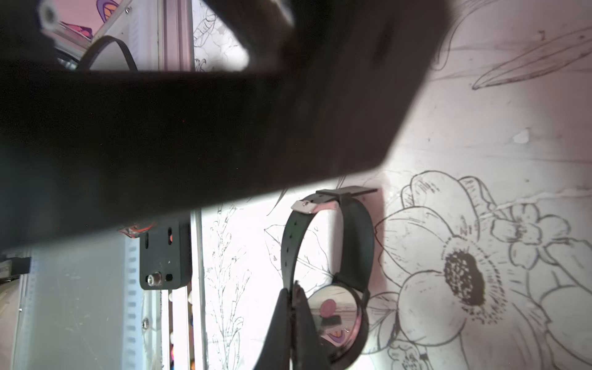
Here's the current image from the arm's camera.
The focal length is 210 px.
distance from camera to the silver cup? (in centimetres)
no silver cup in view

What's the depth to the watch? (in centimetres)
12.1 cm

What's the range from the camera to the spot at pixel 526,198? (in centimetres)
9.2 cm

Find the distance between the spot at pixel 535,298 and the spot at pixel 320,349. (in centimetres)
9.8 cm

